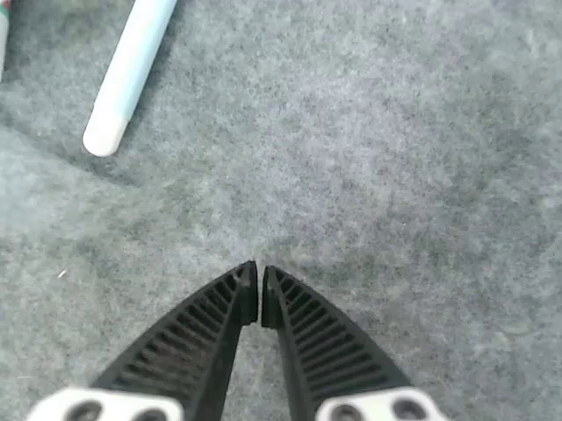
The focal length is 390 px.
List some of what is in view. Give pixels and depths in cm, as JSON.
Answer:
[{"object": "light blue pen", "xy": [133, 74], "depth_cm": 13.5}]

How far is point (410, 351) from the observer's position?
13.5 cm

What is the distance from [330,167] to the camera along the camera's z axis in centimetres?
14.1

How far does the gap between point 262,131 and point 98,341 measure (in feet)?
0.30

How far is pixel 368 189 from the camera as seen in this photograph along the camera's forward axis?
0.462ft

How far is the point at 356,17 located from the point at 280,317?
4.39 inches

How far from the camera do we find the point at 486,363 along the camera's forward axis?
136 mm

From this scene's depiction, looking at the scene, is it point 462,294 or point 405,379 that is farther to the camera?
point 462,294

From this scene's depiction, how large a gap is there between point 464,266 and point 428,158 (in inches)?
1.58

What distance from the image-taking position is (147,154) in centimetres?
13.9

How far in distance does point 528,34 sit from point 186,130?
13.2 centimetres

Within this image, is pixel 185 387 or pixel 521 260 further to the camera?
pixel 521 260

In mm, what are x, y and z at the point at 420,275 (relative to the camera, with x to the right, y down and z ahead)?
(46, 23, 138)

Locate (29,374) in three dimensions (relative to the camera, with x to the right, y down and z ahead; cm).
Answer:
(-8.6, 5.4, 13.0)

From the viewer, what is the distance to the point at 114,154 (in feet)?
0.46

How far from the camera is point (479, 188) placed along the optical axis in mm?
142

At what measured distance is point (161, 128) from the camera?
0.14 m
